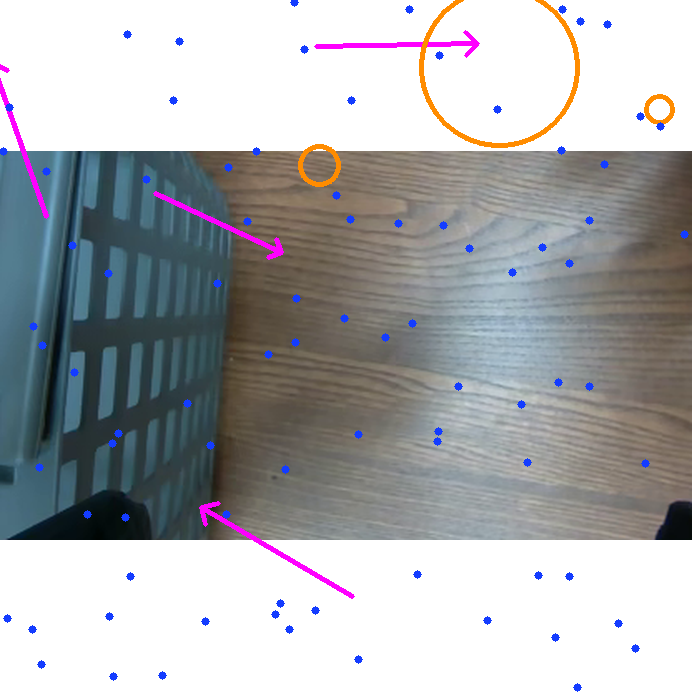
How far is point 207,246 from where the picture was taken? 342 millimeters
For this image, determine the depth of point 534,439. 400 millimeters
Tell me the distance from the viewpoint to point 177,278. 279 millimeters
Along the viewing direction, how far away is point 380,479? 417 millimeters
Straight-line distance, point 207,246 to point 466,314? 190 millimeters
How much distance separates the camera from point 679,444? 387 millimeters
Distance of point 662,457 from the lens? 389 millimeters
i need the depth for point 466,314 402 millimeters
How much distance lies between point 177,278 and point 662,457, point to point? 363 millimeters
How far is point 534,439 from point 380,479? 122 millimeters
